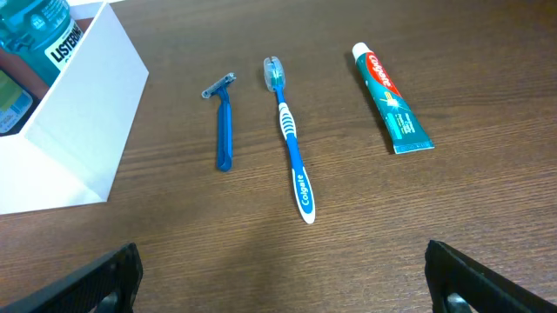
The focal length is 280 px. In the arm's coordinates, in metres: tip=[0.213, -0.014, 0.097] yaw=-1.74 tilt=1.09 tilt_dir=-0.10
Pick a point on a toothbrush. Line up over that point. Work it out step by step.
Toothbrush: at (275, 81)
Where the gripper would land: below the picture
Error right in the picture ≈ -0.015 m
Error up in the picture ≈ 0.220 m
Picture right, in the arm's axes = (cos(yaw), sin(yaw)) = (cos(-1.74), sin(-1.74)) = (-0.168, -0.986)
Picture up, in the arm's axes = (-sin(yaw), cos(yaw)) = (0.986, -0.168)
Move = error right × picture right + error up × picture up = -0.015 × (-0.168, -0.986) + 0.220 × (0.986, -0.168) = (0.219, -0.022) m
Target = tip + move = (0.213, -0.014) + (0.219, -0.022) = (0.432, -0.036) m
Distance to move = √(0.219² + (-0.022)²) = 0.220 m
Already lined up (within 0.02 m)? 0.220 ≥ 0.02, so no
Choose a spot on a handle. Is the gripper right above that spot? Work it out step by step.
Handle: at (302, 186)
Where the gripper would land: below the picture
Error right in the picture ≈ 0.008 m
Error up in the picture ≈ 0.091 m
Picture right, in the arm's axes = (cos(yaw), sin(yaw)) = (cos(-1.74), sin(-1.74)) = (-0.168, -0.986)
Picture up, in the arm's axes = (-sin(yaw), cos(yaw)) = (0.986, -0.168)
Move = error right × picture right + error up × picture up = 0.008 × (-0.168, -0.986) + 0.091 × (0.986, -0.168) = (0.088, -0.023) m
Target = tip + move = (0.213, -0.014) + (0.088, -0.023) = (0.301, -0.037) m
Distance to move = √(0.088² + (-0.023)²) = 0.091 m
Lined up (within 0.02 m)? 0.091 ≥ 0.02, so no
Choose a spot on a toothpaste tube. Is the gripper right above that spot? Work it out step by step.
Toothpaste tube: at (409, 136)
Where the gripper would land: below the picture
Error right in the picture ≈ 0.102 m
Error up in the picture ≈ 0.134 m
Picture right, in the arm's axes = (cos(yaw), sin(yaw)) = (cos(-1.74), sin(-1.74)) = (-0.168, -0.986)
Picture up, in the arm's axes = (-sin(yaw), cos(yaw)) = (0.986, -0.168)
Move = error right × picture right + error up × picture up = 0.102 × (-0.168, -0.986) + 0.134 × (0.986, -0.168) = (0.115, -0.123) m
Target = tip + move = (0.213, -0.014) + (0.115, -0.123) = (0.328, -0.137) m
Distance to move = √(0.115² + (-0.123)²) = 0.168 m
Lined up (within 0.02 m)? 0.168 ≥ 0.02, so no
